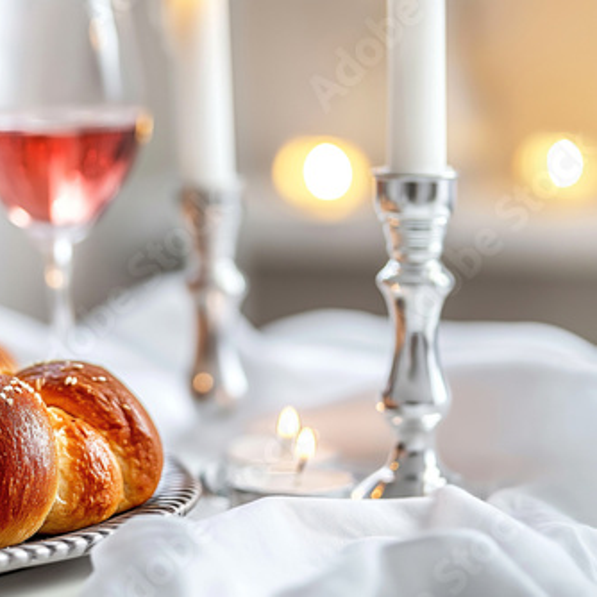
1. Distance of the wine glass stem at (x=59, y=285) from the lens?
76.4 centimeters
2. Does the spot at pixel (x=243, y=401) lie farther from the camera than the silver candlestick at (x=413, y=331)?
yes
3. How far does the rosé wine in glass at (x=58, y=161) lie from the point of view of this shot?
73.4 centimeters
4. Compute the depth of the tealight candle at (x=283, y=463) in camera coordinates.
65.5 centimeters
